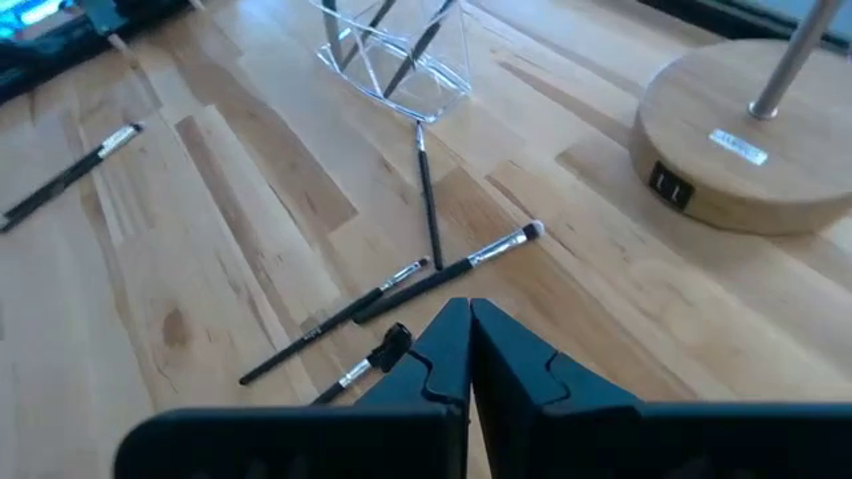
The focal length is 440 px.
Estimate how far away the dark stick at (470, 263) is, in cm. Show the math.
True size ≈ 13.4 cm
Edges: (356, 322), (543, 226)
Size in the image = sqrt((543 - 356)^2 + (322 - 226)^2) = 210 px
Depth = focal length * true size / size in the image = 440 * 13.4 / 210 = 28.1 cm
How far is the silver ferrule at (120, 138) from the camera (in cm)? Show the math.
True size ≈ 4.4 cm
Edges: (98, 154), (137, 126)
Size in the image = sqrt((137 - 98)^2 + (154 - 126)^2) = 48 px
Depth = focal length * true size / size in the image = 440 * 4.4 / 48 = 40.3 cm
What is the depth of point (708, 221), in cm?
25.9
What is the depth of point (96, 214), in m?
0.373
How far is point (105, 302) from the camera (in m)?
0.320
